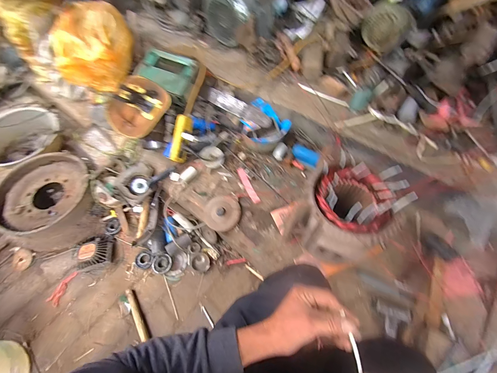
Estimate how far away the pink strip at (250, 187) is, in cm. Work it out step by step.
Opposite edges: (239, 167), (257, 203)
True size ≈ 16.5 cm
Size in pixels = sqrt((257 - 239)^2 + (203 - 167)^2) = 40 px
Focal length ≈ 230 px
Depth = focal length * true size / size in pixels = 230 * 16.5 / 40 = 94.9 cm
